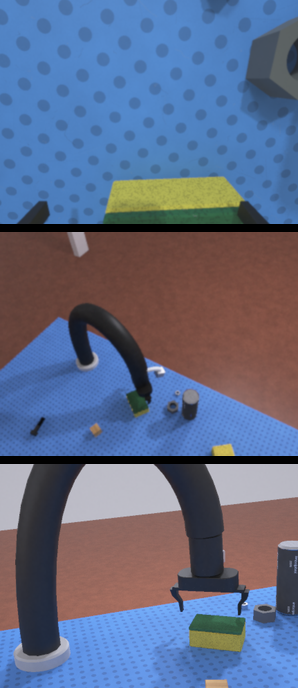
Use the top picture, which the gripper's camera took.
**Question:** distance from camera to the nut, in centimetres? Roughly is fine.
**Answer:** 8

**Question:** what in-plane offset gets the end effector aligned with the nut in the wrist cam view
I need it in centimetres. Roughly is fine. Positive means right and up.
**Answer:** (7, 7)

